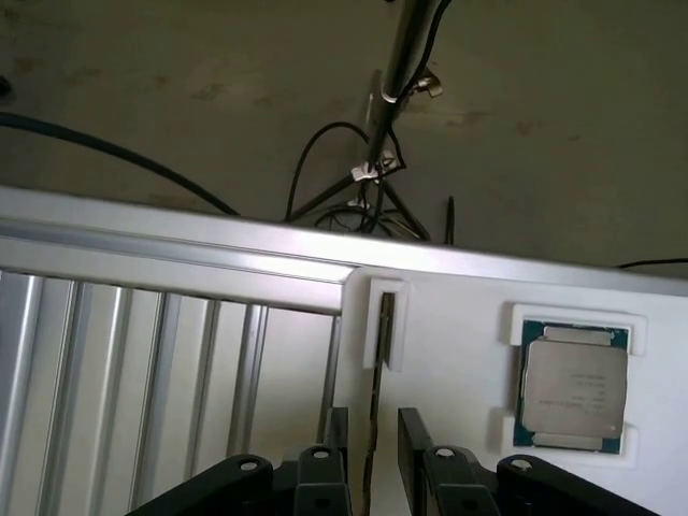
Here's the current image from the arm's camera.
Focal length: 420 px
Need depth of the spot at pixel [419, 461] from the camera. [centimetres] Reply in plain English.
The camera sees the spot at pixel [419, 461] at a depth of 10.8 centimetres.

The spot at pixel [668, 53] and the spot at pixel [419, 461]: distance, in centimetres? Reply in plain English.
The straight-line distance between the spot at pixel [668, 53] and the spot at pixel [419, 461] is 145.3 centimetres.

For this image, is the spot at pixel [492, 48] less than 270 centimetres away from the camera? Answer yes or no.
Yes

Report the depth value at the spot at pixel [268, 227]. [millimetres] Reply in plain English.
From the lens, the spot at pixel [268, 227] is about 195 millimetres away.

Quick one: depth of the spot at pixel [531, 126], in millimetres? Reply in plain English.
The spot at pixel [531, 126] lies at roughly 1085 millimetres from the camera.

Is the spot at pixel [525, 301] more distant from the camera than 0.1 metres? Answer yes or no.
Yes

